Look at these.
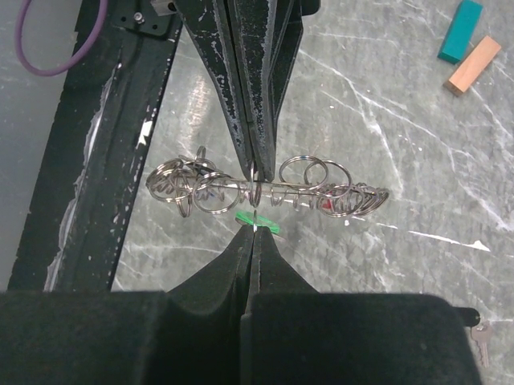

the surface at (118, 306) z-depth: 3.3 centimeters
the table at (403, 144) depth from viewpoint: 42.0 centimeters
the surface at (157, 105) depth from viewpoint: 43.2 centimeters
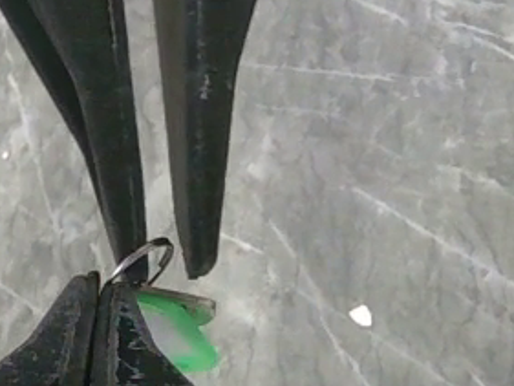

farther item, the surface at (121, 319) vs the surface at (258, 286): The surface at (258, 286)
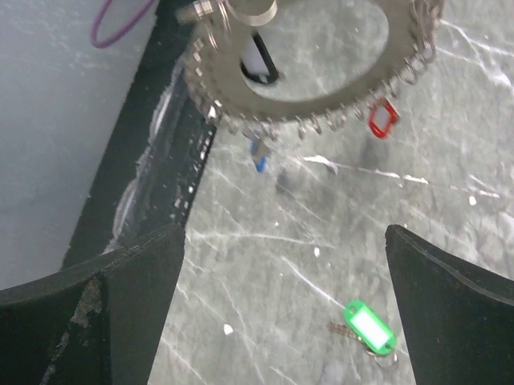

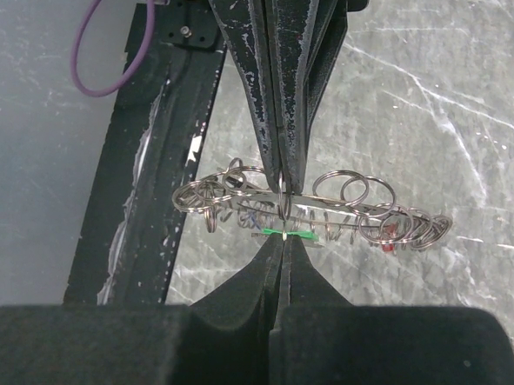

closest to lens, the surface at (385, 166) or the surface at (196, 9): The surface at (385, 166)
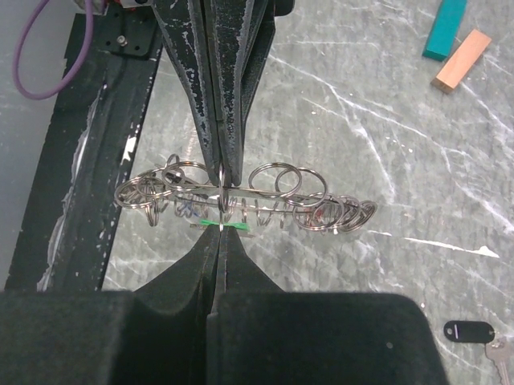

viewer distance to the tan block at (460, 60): 41.3 centimeters
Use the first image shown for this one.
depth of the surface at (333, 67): 42.7 centimeters
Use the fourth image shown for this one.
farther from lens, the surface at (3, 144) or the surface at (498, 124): The surface at (3, 144)
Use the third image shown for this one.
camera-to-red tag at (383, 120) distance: 32.2 centimeters
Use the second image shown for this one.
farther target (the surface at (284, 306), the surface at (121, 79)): The surface at (284, 306)
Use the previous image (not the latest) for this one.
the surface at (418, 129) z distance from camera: 38.9 centimeters
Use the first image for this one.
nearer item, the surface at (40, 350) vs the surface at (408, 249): The surface at (40, 350)
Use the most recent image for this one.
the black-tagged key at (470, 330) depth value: 38.4 centimeters
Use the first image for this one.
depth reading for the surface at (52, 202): 42.4 centimeters
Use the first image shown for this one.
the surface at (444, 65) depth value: 42.3 centimeters
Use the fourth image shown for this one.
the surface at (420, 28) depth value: 40.3 centimeters
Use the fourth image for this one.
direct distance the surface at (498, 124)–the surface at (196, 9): 36.7 centimeters
